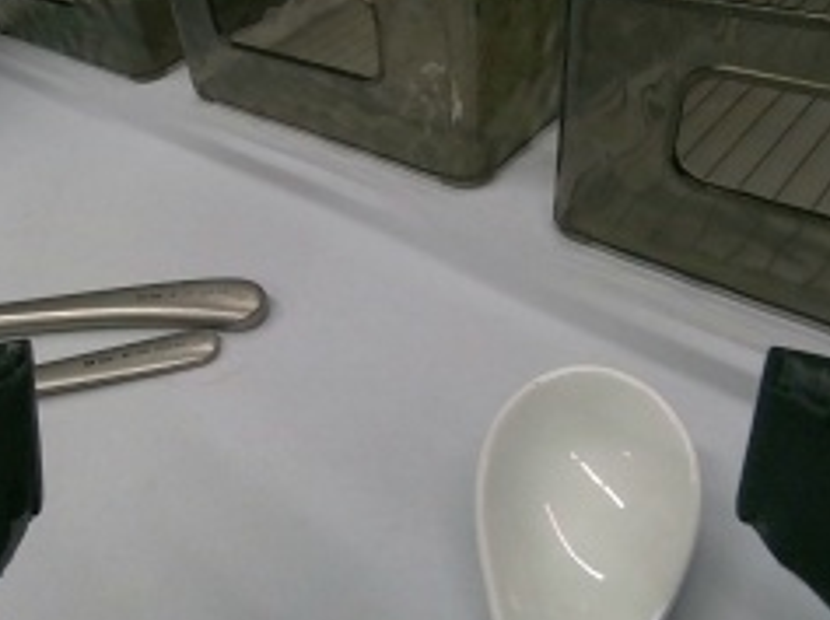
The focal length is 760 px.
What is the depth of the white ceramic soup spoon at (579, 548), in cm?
13.7
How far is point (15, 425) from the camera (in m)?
0.081
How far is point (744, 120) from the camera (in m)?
0.253
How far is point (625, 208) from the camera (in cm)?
20.7
